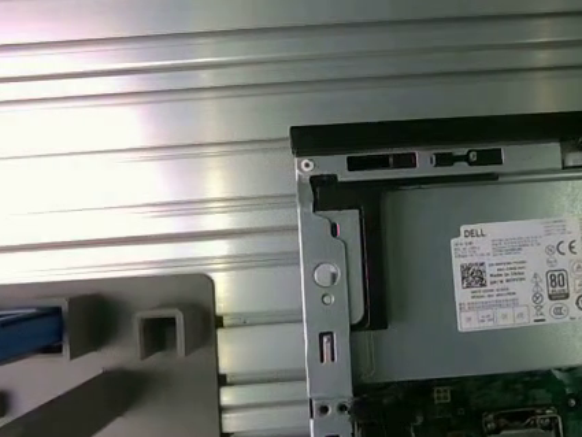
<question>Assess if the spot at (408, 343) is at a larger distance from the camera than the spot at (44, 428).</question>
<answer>no</answer>
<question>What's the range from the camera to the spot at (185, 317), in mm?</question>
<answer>about 338 mm</answer>
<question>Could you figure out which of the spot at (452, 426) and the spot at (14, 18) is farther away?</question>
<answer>the spot at (14, 18)</answer>
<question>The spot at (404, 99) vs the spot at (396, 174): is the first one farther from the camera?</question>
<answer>yes</answer>
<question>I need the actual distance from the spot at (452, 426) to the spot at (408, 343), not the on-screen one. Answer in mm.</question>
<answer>about 166 mm</answer>
